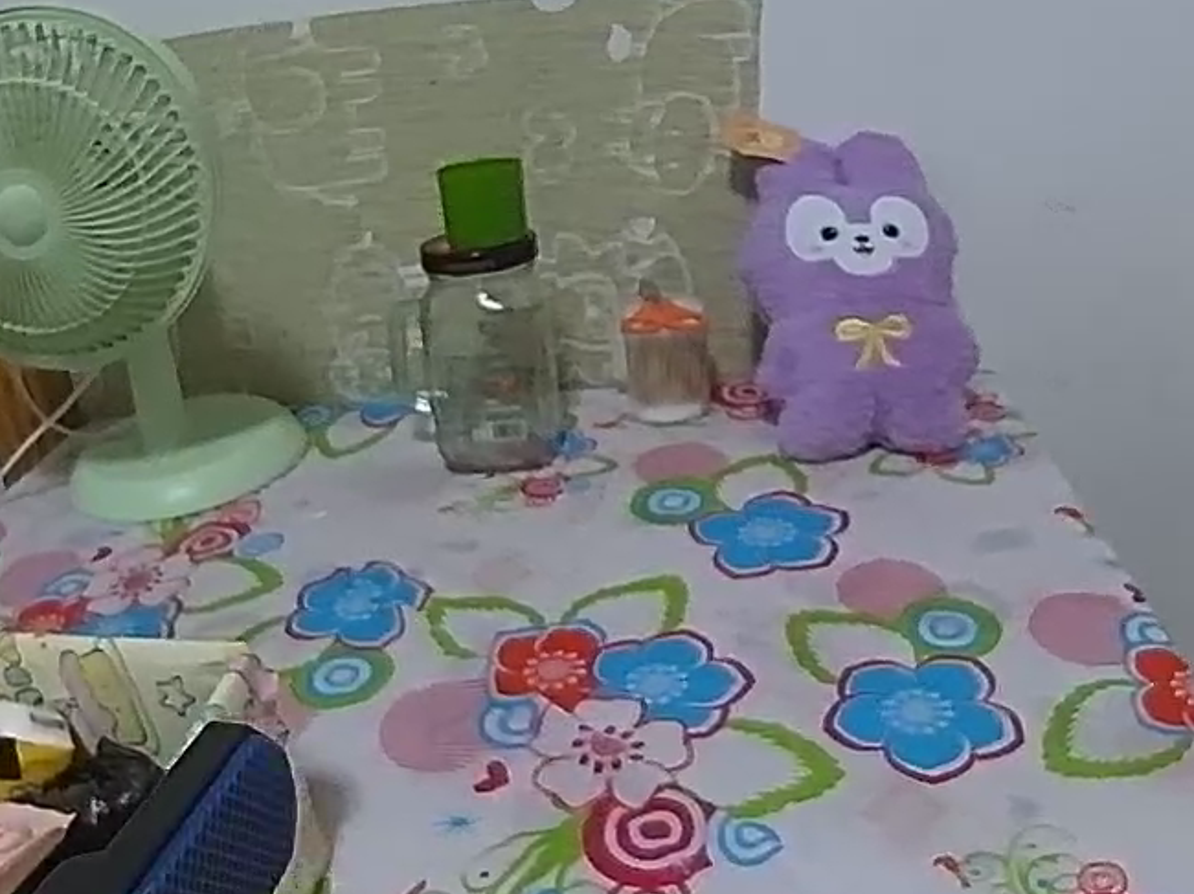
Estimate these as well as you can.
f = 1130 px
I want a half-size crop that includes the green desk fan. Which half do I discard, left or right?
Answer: right
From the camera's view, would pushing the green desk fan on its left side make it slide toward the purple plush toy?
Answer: yes
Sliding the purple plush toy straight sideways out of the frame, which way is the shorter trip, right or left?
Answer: right
